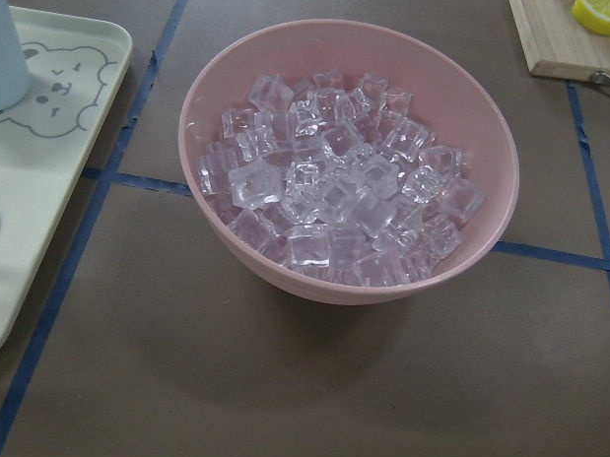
<question>Please determine how far apart the surface at 519,135 and the surface at 463,212 are. [centimetres] Round it. Leave out the unit.</question>
<answer>17</answer>
<question>Of the surface at 391,415 and the surface at 519,135, is the latter farther from the camera? (Y/N)</question>
<answer>Y</answer>
<question>Tell me how far into the scene the surface at 113,123 sits, measured from the camera. [centimetres] Round it. Leave out the unit.</question>
<answer>37</answer>
